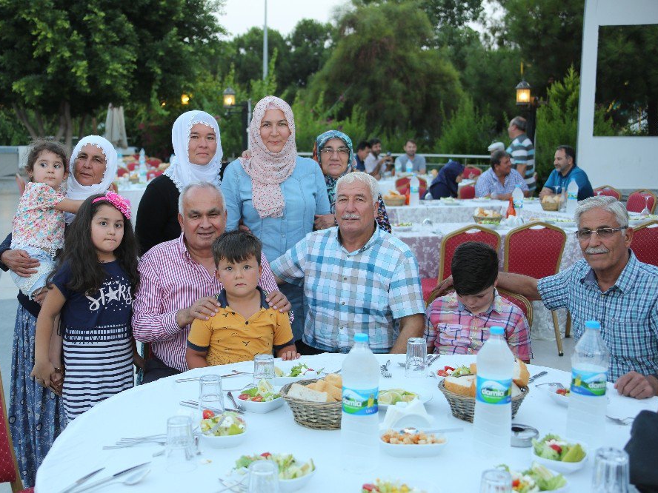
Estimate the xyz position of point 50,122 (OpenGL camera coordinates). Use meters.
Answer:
(-9.66, 4.30, -23.54)

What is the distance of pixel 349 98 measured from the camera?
87.3 feet

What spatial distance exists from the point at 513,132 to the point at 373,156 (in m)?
3.62

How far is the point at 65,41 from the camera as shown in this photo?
14726mm

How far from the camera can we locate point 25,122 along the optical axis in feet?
56.2

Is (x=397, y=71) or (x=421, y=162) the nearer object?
(x=421, y=162)

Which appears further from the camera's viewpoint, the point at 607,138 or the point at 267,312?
the point at 607,138

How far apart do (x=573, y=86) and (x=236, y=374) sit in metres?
14.9

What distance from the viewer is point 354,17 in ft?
89.0

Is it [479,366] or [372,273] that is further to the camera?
[372,273]

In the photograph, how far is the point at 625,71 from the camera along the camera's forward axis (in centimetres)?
1210

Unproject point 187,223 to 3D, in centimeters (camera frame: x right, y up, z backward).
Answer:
(-62, 10, -298)

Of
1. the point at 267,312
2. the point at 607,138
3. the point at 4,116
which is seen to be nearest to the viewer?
the point at 267,312

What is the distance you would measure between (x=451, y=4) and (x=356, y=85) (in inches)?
385

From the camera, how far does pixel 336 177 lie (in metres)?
4.31

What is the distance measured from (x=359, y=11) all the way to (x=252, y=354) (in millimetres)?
26264

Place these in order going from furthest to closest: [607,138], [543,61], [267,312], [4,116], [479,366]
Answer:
[4,116] → [543,61] → [607,138] → [267,312] → [479,366]

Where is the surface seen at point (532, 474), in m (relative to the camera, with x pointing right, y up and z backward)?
(0.46, -0.52, -1.56)

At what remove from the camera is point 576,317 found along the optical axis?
283 centimetres

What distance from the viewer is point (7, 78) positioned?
588 inches

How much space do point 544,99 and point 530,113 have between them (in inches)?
251

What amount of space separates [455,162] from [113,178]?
651 cm

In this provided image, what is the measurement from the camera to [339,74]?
26953 mm
